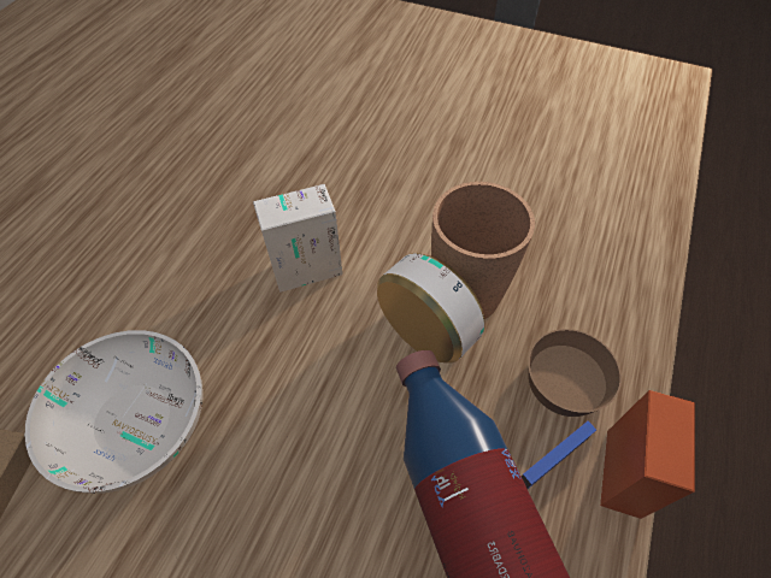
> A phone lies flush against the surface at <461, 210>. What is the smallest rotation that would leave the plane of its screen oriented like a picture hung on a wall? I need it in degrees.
3°
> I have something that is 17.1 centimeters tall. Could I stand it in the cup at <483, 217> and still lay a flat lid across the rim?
no
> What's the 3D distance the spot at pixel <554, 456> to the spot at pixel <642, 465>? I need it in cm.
6.7 centimeters
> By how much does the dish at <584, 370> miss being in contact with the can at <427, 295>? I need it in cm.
4.0 centimeters
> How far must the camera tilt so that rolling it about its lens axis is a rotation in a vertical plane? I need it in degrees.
56°
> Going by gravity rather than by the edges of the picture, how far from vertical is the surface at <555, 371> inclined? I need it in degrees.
90°
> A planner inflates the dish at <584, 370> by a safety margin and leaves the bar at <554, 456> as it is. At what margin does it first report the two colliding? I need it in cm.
0.6 centimeters
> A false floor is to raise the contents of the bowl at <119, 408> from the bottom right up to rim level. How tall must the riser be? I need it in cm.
3.0 centimeters
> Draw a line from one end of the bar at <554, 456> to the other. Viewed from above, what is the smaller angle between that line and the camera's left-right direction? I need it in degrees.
36°
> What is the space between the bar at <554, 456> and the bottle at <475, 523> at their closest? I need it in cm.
1.0 centimeters
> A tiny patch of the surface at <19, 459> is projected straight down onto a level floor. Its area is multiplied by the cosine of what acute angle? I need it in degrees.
90°
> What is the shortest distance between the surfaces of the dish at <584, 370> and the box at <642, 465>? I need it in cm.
1.2 centimeters
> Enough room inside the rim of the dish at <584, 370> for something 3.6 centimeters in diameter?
yes
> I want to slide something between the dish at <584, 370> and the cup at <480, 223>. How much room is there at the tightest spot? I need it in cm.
4.2 centimeters
